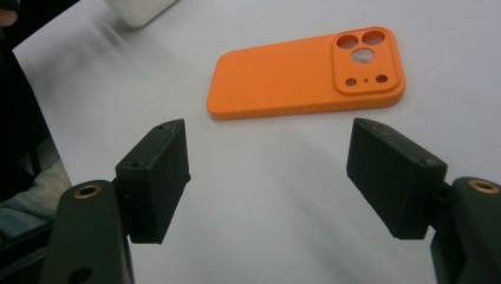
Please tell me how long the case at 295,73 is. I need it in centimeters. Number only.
15.2

